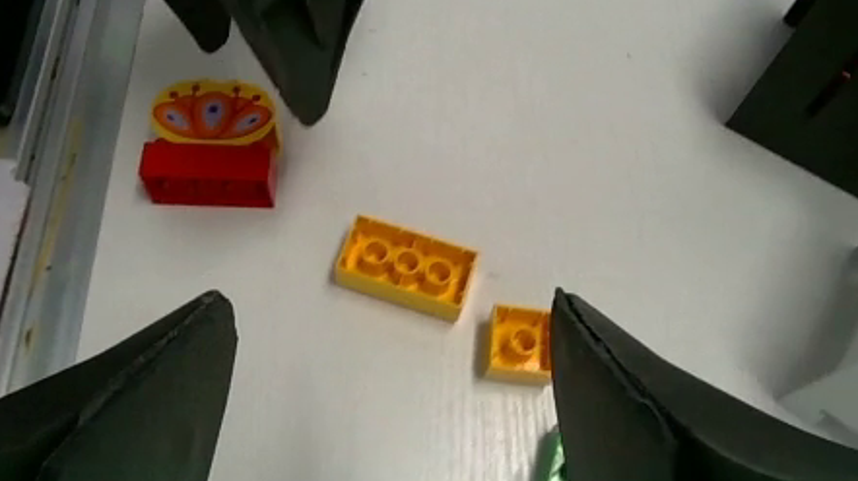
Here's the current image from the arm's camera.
Prompt: If some code reports x(the orange-yellow lego @ (408, 268)) > x(the red lego @ (183, 175)) for this photo, which way across the image, right or left, does its x-axis run?
Response: Right

Prompt: Drawing a vertical line through the orange-yellow lego @ (408, 268), how many of the red lego @ (183, 175) and the orange-yellow lego @ (408, 268) lie strictly to its left in the picture: one or none?
Response: One

